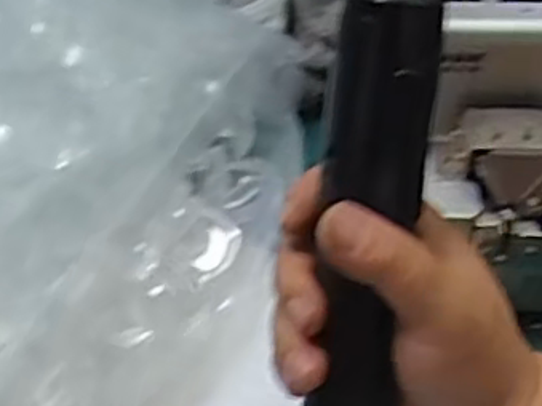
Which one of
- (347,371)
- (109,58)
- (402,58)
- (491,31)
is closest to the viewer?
(402,58)

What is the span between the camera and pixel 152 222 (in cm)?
47.3

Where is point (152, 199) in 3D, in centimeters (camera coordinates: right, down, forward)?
(-6.2, -0.3, 47.8)

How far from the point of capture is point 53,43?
46.3cm

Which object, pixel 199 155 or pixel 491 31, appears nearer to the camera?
pixel 491 31

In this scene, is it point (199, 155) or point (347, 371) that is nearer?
point (347, 371)

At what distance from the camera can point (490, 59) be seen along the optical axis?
1.409ft

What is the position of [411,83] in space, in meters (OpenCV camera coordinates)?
(0.049, -0.042, 0.317)

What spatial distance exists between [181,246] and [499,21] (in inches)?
7.81

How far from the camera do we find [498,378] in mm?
340

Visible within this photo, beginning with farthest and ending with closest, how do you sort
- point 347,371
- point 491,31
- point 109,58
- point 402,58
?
point 109,58 > point 491,31 > point 347,371 > point 402,58

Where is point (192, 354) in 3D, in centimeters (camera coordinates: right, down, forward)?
(-3.9, 7.4, 45.7)

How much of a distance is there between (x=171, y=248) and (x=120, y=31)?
0.121 meters

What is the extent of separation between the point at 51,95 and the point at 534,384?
258mm

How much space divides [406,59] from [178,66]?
0.205 metres

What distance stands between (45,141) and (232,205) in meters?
0.116

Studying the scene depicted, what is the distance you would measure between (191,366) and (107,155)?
11.2 centimetres

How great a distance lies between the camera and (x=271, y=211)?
51.0 centimetres

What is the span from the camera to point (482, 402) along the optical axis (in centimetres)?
33.6

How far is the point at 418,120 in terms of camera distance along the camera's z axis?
1.055ft

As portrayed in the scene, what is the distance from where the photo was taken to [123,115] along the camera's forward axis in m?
0.465

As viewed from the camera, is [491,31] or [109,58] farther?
[109,58]

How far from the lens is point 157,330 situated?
0.454 metres
